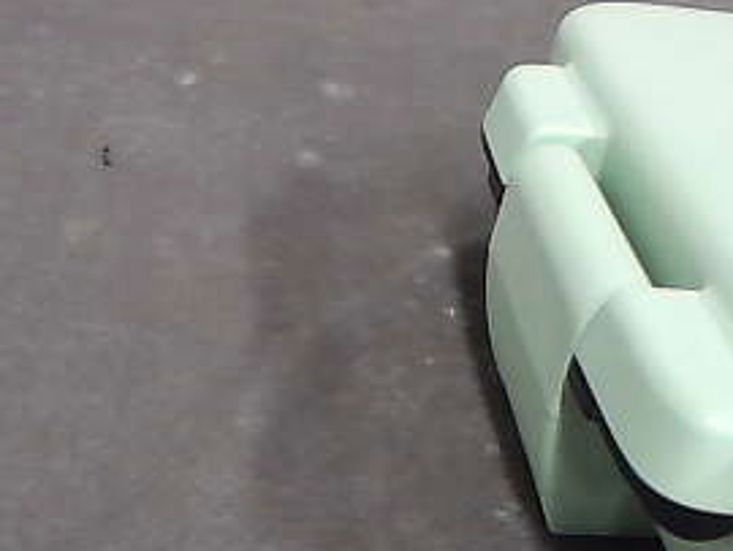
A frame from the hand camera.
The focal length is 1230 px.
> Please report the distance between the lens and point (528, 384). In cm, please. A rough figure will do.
31 centimetres
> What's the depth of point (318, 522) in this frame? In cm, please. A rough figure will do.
30 centimetres
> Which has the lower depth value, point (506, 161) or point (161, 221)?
point (506, 161)
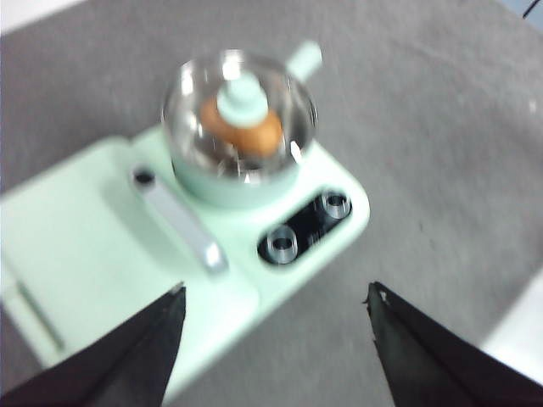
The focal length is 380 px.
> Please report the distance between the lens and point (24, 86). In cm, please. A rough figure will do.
54 centimetres
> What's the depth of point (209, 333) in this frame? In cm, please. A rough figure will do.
36 centimetres
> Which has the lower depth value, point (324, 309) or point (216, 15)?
point (324, 309)
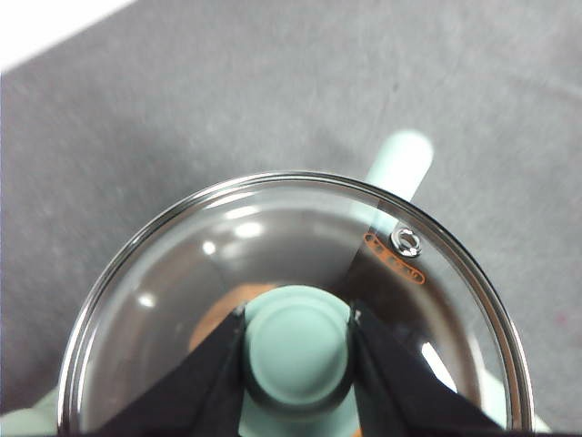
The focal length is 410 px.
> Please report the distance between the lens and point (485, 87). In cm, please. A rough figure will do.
43 centimetres
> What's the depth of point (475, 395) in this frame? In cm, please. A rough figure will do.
15 centimetres
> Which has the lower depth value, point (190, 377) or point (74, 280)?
point (190, 377)
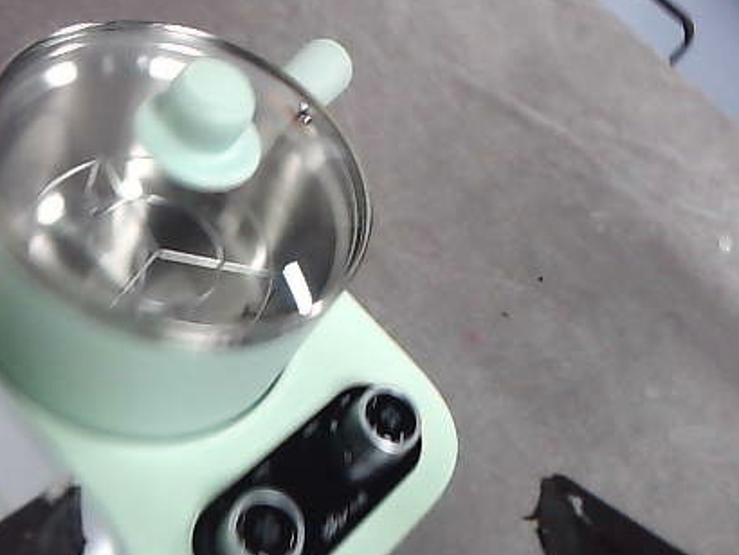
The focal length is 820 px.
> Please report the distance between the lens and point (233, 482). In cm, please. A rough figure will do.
35 centimetres
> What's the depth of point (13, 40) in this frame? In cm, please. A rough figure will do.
52 centimetres
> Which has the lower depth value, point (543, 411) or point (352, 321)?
point (352, 321)
